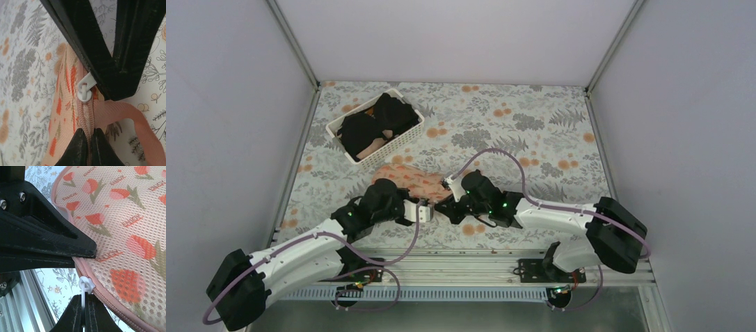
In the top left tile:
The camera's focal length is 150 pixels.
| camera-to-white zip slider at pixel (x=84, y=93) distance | 9 centimetres |
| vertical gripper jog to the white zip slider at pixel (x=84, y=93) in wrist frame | 3 centimetres up |
